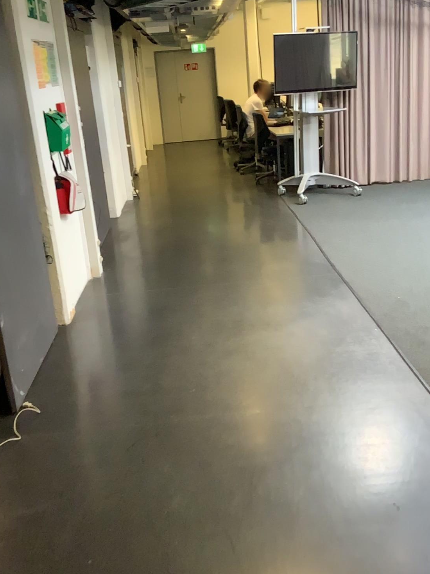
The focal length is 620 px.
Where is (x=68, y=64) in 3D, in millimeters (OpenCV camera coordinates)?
(-1102, -1674, 4660)

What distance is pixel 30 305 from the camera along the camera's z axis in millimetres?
3443

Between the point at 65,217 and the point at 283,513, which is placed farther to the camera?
the point at 65,217

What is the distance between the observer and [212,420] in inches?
115

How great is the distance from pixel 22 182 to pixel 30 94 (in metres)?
0.64

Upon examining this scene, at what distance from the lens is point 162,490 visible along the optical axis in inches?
97.4

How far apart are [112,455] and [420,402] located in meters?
1.43

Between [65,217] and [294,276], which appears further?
[294,276]

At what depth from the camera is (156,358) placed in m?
3.60

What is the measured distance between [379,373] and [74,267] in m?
2.40

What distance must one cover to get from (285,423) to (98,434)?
86 centimetres

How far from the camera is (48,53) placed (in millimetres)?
4258

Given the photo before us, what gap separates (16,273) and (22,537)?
1495 mm

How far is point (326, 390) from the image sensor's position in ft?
10.2

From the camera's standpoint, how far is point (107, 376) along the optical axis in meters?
3.44

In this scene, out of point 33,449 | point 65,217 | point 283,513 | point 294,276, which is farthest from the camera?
point 294,276

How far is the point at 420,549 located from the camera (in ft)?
6.84

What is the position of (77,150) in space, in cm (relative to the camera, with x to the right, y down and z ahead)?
(-105, -105, 476)

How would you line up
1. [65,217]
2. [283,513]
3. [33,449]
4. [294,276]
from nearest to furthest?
1. [283,513]
2. [33,449]
3. [65,217]
4. [294,276]

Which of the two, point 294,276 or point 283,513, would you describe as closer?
point 283,513

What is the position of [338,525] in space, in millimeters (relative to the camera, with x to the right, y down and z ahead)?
(435, 836, 2215)

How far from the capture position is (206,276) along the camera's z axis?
493 centimetres

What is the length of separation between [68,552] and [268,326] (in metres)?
2.01
